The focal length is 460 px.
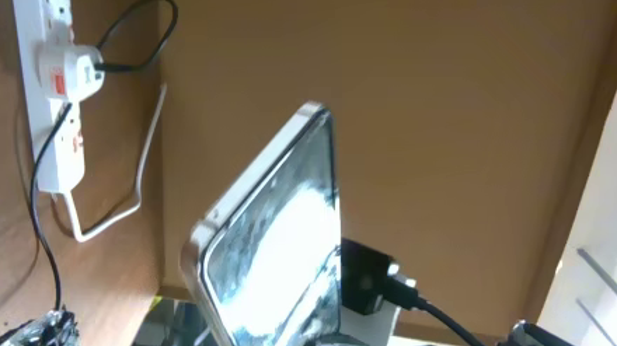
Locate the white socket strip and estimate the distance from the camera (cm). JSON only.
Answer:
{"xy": [49, 14], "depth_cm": 40.6}

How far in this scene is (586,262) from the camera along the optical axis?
2.782m

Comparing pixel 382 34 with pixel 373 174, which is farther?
pixel 373 174

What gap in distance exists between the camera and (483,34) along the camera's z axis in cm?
76.9

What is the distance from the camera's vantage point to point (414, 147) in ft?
2.761

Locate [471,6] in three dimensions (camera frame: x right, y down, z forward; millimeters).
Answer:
(267, -273, 755)

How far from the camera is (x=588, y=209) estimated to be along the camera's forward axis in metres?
2.682

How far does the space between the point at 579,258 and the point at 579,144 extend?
2359 millimetres

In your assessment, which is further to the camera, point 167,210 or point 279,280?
point 167,210

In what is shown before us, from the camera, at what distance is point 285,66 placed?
0.807 m

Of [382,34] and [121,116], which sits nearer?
[121,116]

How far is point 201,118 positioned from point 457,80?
466 mm

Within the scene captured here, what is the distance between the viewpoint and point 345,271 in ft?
0.993

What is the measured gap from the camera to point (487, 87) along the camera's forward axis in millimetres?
797

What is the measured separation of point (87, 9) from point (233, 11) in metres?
0.297

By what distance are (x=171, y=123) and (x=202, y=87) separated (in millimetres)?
95

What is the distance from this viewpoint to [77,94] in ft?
1.356

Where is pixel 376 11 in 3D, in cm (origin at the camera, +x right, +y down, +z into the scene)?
(11.3, -26.9, 76.7)
